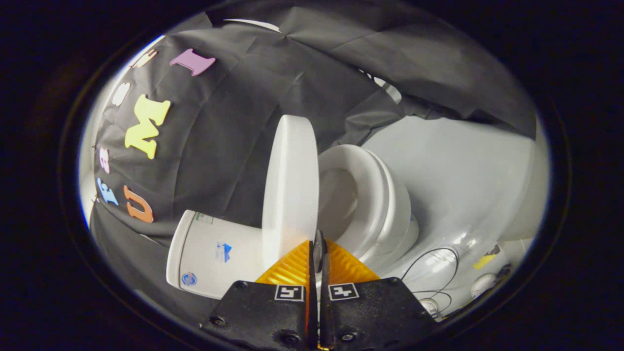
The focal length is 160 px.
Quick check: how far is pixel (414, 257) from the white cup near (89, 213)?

I don't see a white cup.

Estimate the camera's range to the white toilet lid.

roughly 0.131 meters

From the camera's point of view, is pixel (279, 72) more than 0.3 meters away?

yes

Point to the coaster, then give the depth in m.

This photo doesn't show any coaster.

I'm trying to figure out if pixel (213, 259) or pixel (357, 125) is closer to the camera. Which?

pixel (213, 259)

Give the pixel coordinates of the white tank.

(213, 253)

